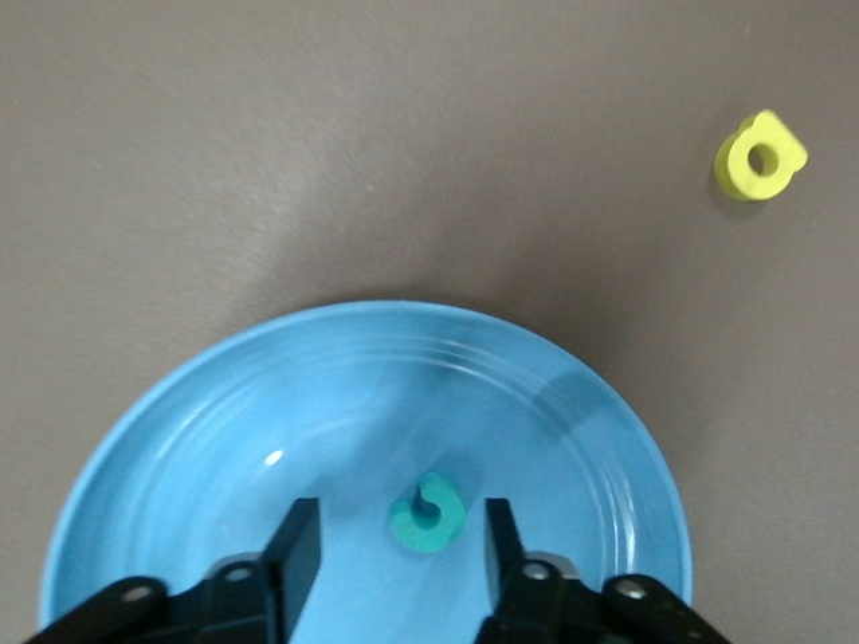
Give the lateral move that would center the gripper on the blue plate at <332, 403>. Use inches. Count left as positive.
+0.9

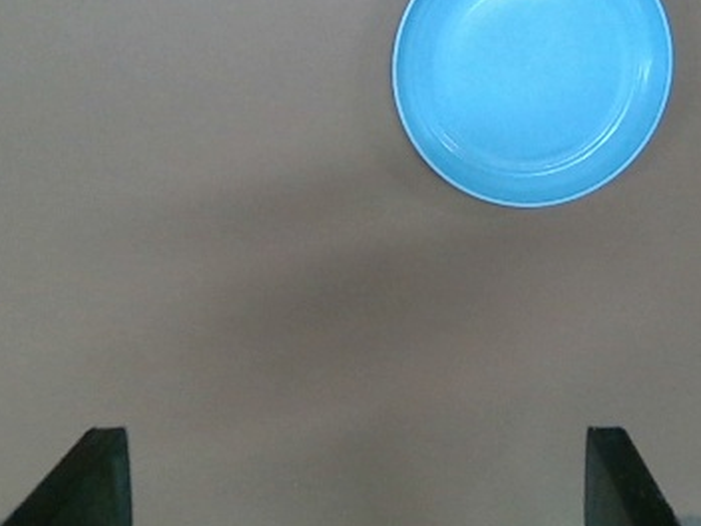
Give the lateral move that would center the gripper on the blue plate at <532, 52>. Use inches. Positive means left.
-3.9

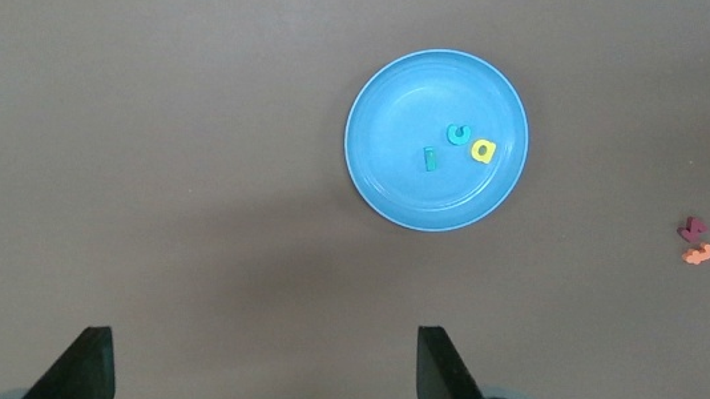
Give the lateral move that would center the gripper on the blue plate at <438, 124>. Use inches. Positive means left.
-6.4

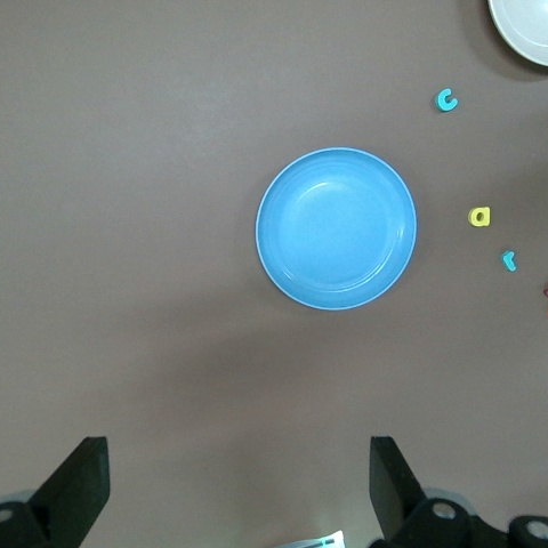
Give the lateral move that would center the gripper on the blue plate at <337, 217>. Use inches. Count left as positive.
-3.8

